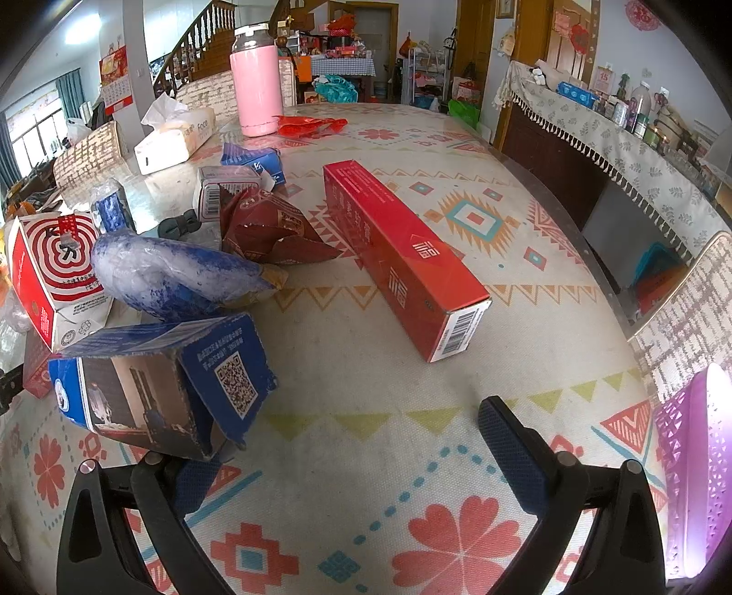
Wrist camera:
[INFO] point 513,196 z-depth (inches): 9.2
[INFO] point 362,426 → point 403,246 length (inches): 3.1
[INFO] real distance point 299,420 to point 272,362 (inches): 1.3
[INFO] point 361,489 z-depth (inches): 3.8
[INFO] farther from lens, point 395,111 or point 362,426: point 395,111
